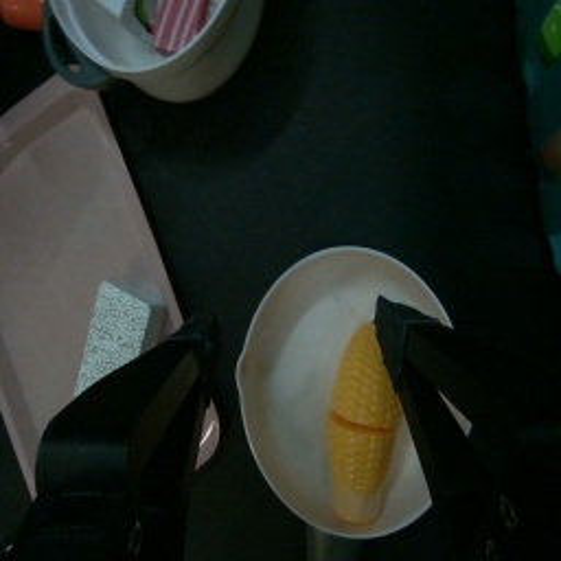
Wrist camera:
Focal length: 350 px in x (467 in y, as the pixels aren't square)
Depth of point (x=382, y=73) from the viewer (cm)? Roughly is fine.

About 21 cm

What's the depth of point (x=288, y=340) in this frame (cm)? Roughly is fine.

About 20 cm

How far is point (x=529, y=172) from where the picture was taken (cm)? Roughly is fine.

About 19 cm

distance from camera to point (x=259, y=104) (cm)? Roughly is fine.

About 22 cm

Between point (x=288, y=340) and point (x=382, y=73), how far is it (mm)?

About 133 mm

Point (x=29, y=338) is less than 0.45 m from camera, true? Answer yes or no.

Yes

